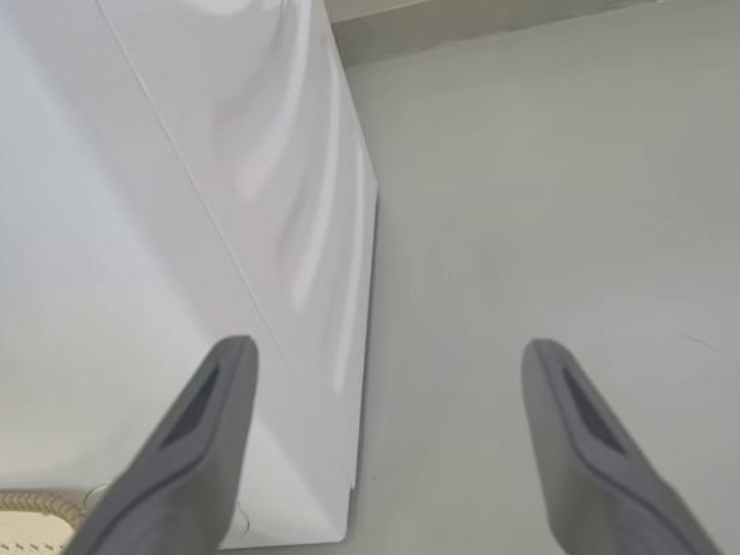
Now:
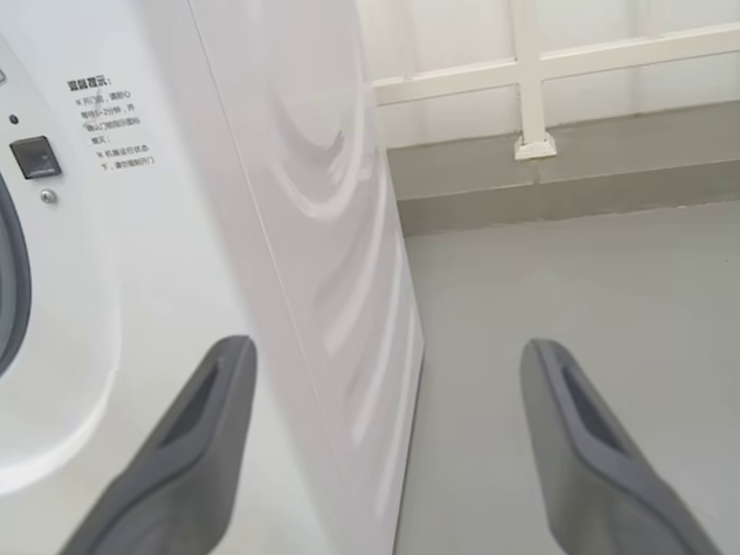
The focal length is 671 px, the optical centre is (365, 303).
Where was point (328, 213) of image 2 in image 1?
[218, 0]
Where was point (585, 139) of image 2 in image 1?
out of view
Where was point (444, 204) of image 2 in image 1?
[388, 23]
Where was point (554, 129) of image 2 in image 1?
out of view
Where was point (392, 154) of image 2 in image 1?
out of view
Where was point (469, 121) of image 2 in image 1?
out of view
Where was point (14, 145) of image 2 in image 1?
out of view
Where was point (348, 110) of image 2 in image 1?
out of view
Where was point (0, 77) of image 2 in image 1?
out of view
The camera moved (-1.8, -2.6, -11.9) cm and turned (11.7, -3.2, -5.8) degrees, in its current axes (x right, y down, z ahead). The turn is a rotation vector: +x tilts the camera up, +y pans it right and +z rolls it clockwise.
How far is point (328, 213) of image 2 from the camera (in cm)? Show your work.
Same point in image 1: (218, 0)
Lens distortion: small
Without the rotation = (218, 0) rotated by (-11.7, 3.2, 5.8) degrees = (288, 145)
Disparity in y = 145 - 213 = -68 px
Pixels from centre = 145 - 303 = -158 px
Depth = (focal length × move down - pixels from centre × move ahead) / disparity = (671 × (-2.6) - (-158) × (-11.9)) / (-68) = (-1744.6 - 1880.2) / (-68) = -3624.8 / (-68) = 53.3 cm
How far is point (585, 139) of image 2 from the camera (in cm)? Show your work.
Same point in image 1: out of view, so can't triangulate
Estimated depth ≈ 126.9 cm
